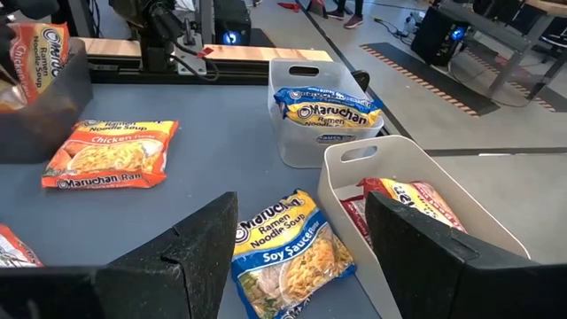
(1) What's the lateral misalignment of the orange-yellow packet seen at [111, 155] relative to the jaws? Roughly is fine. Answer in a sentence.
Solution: The side offset from the fingertips to the orange-yellow packet seen at [111, 155] works out to 0.21 metres left.
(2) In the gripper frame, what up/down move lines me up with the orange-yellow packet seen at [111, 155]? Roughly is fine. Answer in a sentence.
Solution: The up/down offset of the orange-yellow packet seen at [111, 155] from the tool axis, in the end effector's frame, is 0.06 metres down.
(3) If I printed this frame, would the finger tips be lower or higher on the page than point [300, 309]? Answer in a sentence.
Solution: The finger tips are higher in the frame.
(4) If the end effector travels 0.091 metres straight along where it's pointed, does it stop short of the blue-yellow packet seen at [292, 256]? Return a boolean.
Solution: true
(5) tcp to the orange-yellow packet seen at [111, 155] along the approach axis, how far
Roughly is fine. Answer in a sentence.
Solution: Depth-wise, along the approach, the orange-yellow packet seen at [111, 155] lies in front of the fingers by 0.21 metres.
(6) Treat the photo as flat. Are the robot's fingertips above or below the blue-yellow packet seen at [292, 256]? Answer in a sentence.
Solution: The robot's fingertips appear above the blue-yellow packet seen at [292, 256] in the photo.
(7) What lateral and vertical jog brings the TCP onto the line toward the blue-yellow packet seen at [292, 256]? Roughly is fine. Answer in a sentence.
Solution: The sideways and vertical offset from the gripper's axis to the blue-yellow packet seen at [292, 256] is 0.00 metres left and 0.13 metres down.
